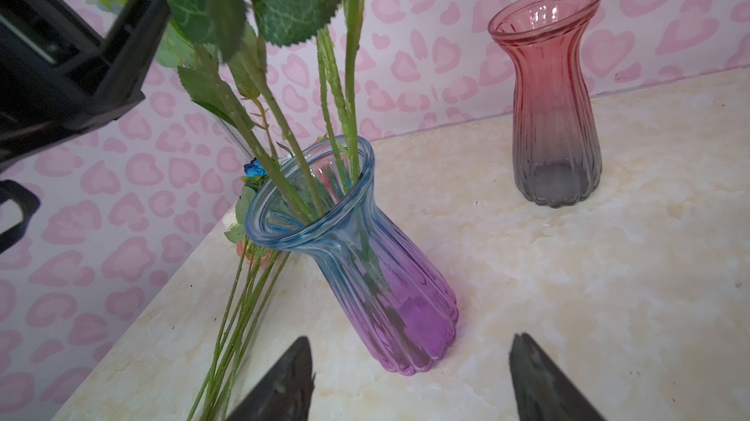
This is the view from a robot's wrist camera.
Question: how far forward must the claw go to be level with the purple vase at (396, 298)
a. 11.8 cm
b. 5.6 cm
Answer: a

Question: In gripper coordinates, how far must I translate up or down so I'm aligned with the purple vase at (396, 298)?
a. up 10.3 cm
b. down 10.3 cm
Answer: b

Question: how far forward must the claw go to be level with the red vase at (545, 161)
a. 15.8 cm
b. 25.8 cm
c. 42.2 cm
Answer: b

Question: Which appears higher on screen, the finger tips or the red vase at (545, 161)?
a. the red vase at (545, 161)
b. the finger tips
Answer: a

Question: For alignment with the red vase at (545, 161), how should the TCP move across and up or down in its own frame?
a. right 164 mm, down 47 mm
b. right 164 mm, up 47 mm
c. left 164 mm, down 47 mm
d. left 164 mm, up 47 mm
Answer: a

